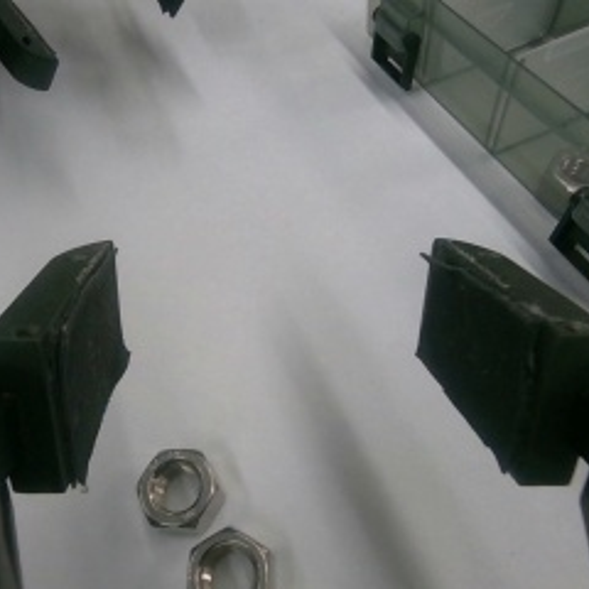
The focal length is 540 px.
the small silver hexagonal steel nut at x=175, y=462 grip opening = 2 cm
